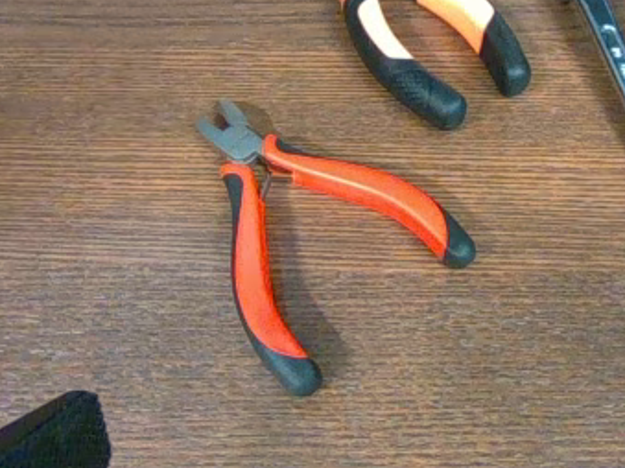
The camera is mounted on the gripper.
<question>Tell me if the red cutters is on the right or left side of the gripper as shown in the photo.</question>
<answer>left</answer>
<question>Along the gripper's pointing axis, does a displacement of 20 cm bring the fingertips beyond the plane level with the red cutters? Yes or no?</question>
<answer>yes</answer>
